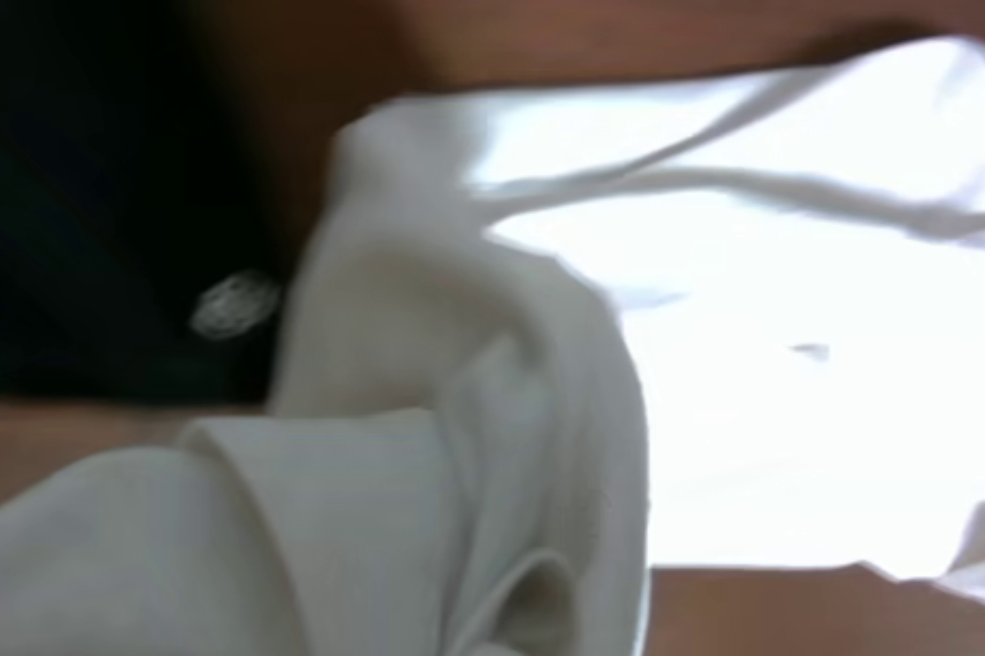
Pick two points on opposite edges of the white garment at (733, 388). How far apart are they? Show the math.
True size ~ 18.8 cm
Edges: (733, 77), (733, 565)
Apparent size = 565 - 77 = 488 px
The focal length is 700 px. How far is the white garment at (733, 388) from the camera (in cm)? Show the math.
Depth = focal length * true size / apparent size = 700 * 18.8 / 488 = 27.0 cm
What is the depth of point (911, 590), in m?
0.302
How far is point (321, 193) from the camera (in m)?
0.228
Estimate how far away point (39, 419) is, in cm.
21.6
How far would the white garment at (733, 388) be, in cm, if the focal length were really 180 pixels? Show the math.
Depth = focal length * true size / apparent size = 180 * 18.8 / 488 = 6.9 cm
